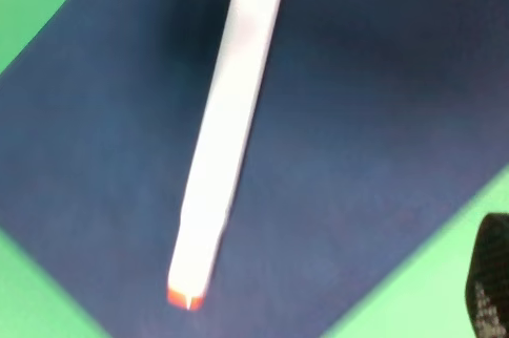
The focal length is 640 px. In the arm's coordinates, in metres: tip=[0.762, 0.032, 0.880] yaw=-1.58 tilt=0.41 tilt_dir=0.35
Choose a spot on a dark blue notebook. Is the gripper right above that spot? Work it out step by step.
Dark blue notebook: at (381, 127)
Spot straight below the gripper: (233, 184)
Offset right in the picture ≈ 0.056 m
Offset up in the picture ≈ 0.022 m
Picture right, in the arm's axes = (cos(yaw), sin(yaw)) = (cos(-1.58), sin(-1.58)) = (-0.009, -1.000)
Picture up, in the arm's axes = (-sin(yaw), cos(yaw)) = (1.000, -0.009)
Move = offset right · picture right + offset up · picture up = 0.056 · (-0.009, -1.000) + 0.022 · (1.000, -0.009) = (0.021, -0.056) m
Goal = tip + move = (0.762, 0.032) + (0.021, -0.056) = (0.783, -0.024) m
Distance to move = √(0.021² + (-0.056)²) = 0.060 m
Lined up (within 0.02 m)? 0.060 ≥ 0.02, so no
